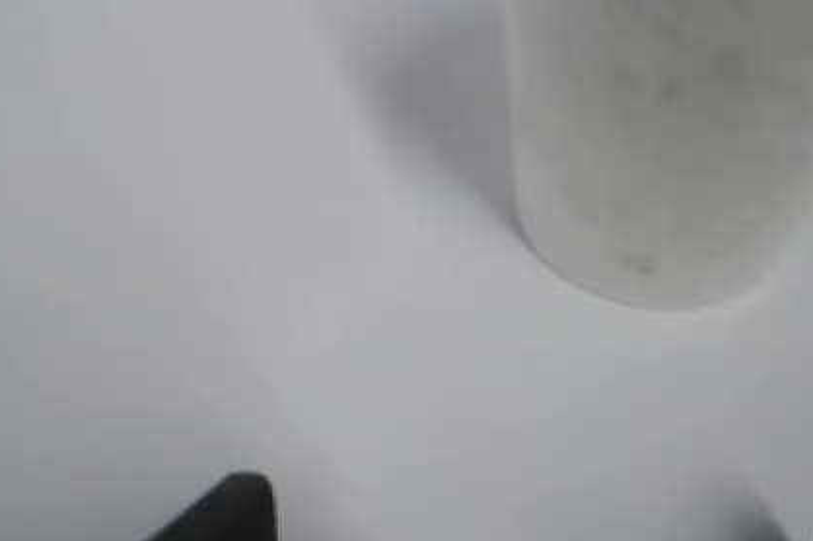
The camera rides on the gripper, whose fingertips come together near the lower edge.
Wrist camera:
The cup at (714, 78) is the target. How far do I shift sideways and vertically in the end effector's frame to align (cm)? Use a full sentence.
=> The in-plane displacement from the gripper axis to the cup at (714, 78) amounts to 1.9 centimetres right and 5.4 centimetres up.
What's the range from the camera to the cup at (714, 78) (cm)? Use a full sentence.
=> Seen from the camera, the cup at (714, 78) lies at a depth of 11.7 centimetres.
